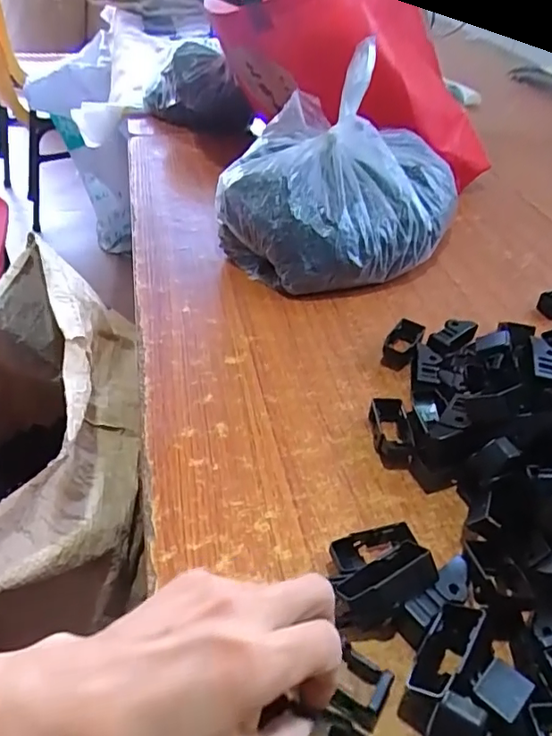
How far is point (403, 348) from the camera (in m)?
0.451
